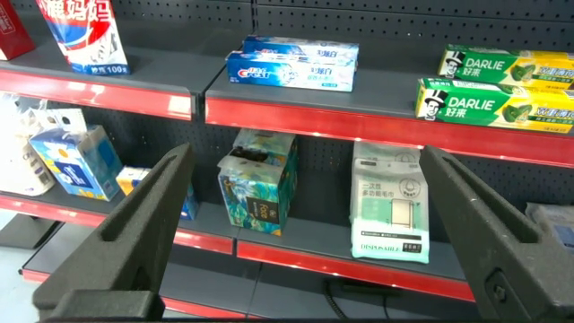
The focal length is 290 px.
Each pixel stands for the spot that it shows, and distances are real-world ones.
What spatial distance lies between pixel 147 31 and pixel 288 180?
17.82 inches

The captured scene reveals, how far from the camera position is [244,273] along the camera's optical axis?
1005 millimetres

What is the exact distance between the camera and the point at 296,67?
0.445 metres

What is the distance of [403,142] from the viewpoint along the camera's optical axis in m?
0.418

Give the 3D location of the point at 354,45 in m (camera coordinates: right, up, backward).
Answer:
(0.112, 0.203, -0.490)

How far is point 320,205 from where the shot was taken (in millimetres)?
798

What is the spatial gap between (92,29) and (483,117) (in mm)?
578

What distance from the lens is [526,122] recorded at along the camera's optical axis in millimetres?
384

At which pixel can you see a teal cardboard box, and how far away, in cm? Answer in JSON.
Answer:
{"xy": [260, 184], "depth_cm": 60.2}

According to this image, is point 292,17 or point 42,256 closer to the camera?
point 292,17

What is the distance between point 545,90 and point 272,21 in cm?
49.8

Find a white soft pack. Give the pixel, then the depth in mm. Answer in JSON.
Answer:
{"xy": [387, 206], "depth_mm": 690}

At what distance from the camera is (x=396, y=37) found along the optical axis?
60.8 cm

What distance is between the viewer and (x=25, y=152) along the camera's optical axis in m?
0.752

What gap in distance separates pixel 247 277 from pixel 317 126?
730 millimetres

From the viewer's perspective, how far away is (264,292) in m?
0.961

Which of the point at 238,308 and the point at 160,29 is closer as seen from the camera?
the point at 160,29

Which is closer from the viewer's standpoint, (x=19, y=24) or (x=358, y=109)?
(x=358, y=109)

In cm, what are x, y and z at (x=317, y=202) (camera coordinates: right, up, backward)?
(8.2, -9.6, -80.5)
